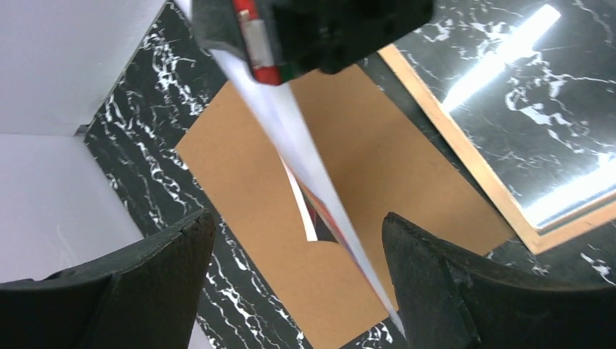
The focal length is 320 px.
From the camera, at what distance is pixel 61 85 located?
1.823 ft

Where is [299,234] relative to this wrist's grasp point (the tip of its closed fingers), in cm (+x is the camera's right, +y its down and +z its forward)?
(-0.1, 6.3, 29.8)

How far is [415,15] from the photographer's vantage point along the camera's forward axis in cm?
8.2

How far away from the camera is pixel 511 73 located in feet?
1.098

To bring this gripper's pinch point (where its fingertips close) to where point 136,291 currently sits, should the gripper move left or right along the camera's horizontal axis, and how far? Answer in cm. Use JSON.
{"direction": "left", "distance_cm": 4.0}

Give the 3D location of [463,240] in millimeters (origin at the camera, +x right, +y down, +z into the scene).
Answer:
(187, 72, 360)

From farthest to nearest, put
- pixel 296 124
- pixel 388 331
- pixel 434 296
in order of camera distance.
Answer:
pixel 388 331
pixel 296 124
pixel 434 296

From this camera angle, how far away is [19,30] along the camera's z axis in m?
0.458

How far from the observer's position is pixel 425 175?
373 mm

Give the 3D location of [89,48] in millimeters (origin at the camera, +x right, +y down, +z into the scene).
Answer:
(-367, -223, 535)

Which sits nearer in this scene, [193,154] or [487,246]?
[487,246]

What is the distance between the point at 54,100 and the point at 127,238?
0.936 ft

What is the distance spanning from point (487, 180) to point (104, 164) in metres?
0.661

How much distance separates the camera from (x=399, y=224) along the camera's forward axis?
124mm

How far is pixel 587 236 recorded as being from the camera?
317 mm

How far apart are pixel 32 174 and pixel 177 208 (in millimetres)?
261

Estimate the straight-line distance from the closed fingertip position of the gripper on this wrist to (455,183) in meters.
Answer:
0.277

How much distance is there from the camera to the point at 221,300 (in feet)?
1.698

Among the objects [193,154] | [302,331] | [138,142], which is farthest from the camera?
[138,142]

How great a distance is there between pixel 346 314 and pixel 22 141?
2.128 ft

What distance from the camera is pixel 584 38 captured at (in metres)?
0.309

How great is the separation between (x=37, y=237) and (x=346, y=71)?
52.2cm

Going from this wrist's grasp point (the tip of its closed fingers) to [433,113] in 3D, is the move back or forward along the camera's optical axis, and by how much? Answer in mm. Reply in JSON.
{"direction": "forward", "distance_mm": 204}

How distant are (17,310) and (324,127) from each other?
0.392 m

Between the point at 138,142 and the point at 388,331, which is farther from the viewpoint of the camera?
the point at 138,142

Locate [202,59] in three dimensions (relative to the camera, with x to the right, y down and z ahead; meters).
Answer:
(-0.162, -0.191, 0.506)

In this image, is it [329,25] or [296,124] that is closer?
[329,25]
